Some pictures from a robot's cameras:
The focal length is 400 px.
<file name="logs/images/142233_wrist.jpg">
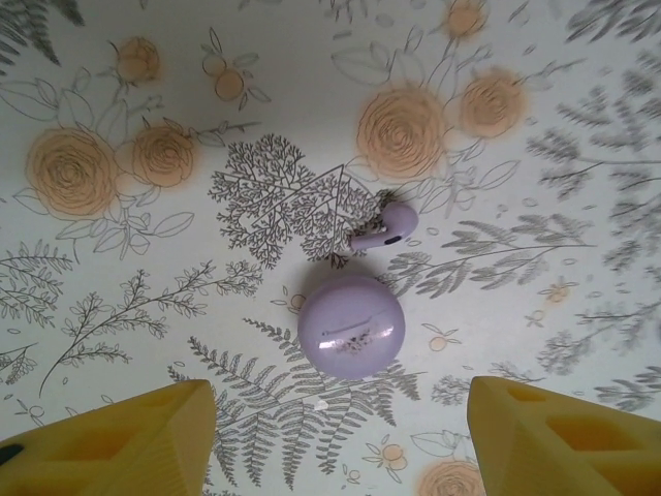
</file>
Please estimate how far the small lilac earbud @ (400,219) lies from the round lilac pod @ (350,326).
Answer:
5.1 centimeters
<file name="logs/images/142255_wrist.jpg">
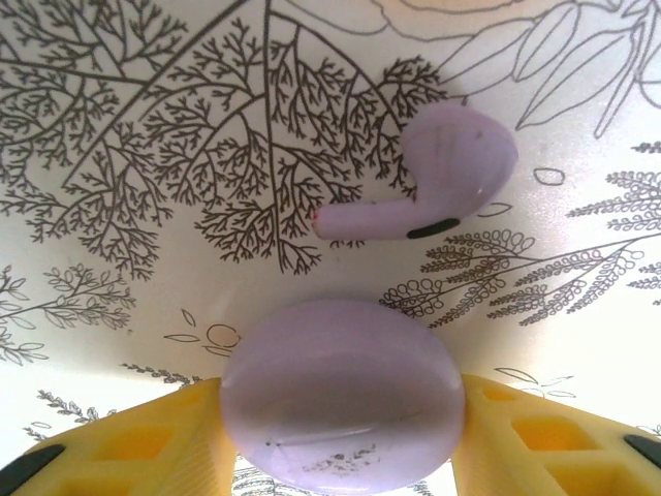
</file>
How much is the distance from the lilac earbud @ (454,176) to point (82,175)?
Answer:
6.3 centimeters
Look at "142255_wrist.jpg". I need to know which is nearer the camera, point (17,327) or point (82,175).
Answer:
point (82,175)
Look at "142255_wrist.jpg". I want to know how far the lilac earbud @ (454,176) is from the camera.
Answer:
5.5 centimeters
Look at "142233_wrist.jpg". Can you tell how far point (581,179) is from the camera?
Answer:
18.7 centimeters
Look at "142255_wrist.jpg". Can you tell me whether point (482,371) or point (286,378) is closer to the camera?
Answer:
point (286,378)
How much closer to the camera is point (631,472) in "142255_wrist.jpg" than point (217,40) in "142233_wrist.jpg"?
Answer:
11.5 centimeters
